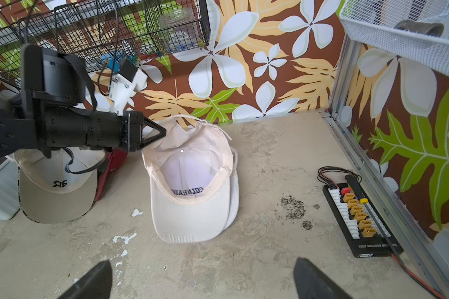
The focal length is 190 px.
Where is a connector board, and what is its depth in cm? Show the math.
Pixel: (360, 217)
Endpoints: (342, 232), (376, 210)
Size in the image = √((376 - 342)² + (232 - 210)²) = 40 px
Physical size ≈ 7.5 cm
Depth = focal length × physical size / size in the image = 190 × 7.5 / 40 = 35.6 cm
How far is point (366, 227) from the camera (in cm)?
32.8
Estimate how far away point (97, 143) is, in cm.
30.1
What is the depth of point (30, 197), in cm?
47.1
